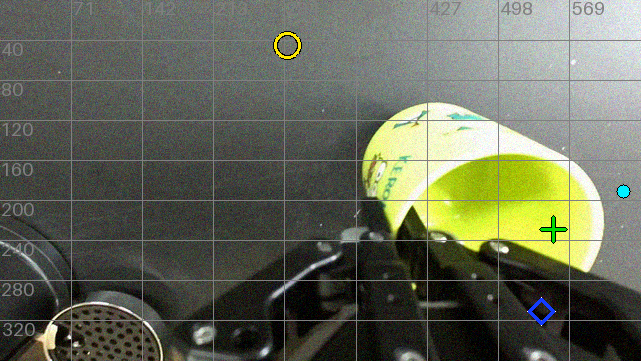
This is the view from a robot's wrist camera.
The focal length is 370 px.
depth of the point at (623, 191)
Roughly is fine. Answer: The point at (623, 191) sits about 28 centimetres away.
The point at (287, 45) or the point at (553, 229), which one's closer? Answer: Pretty sure it's the point at (553, 229).
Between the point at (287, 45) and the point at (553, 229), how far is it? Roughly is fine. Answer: Roughly 19 centimetres in a straight line.
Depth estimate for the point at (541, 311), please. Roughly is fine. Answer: It's 11 centimetres away.
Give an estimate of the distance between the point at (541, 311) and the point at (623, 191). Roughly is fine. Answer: They're about 24 centimetres apart.
